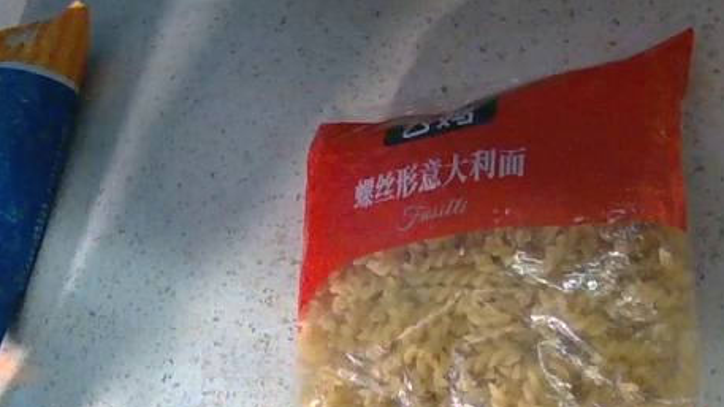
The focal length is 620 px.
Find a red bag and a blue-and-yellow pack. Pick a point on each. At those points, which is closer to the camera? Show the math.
Red bag: pixel (501, 403), depth ≈ 22.0 cm
Blue-and-yellow pack: pixel (3, 86), depth ≈ 42.3 cm
Depths: 22.0 < 42.3
Closer: red bag
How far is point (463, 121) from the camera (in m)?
0.244
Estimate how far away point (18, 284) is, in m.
0.430
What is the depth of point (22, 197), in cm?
42.5
